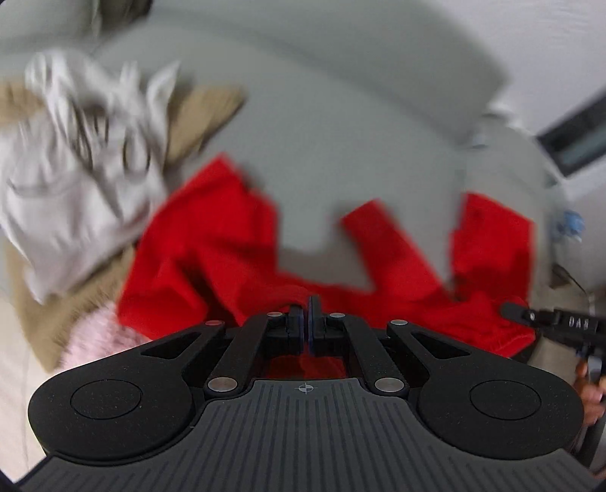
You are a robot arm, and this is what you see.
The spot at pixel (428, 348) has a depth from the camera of 8 cm.
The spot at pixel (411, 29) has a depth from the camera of 45 cm.
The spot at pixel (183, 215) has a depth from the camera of 25 cm.
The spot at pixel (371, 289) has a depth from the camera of 35 cm.
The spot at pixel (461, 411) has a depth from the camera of 5 cm.
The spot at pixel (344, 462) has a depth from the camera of 4 cm.
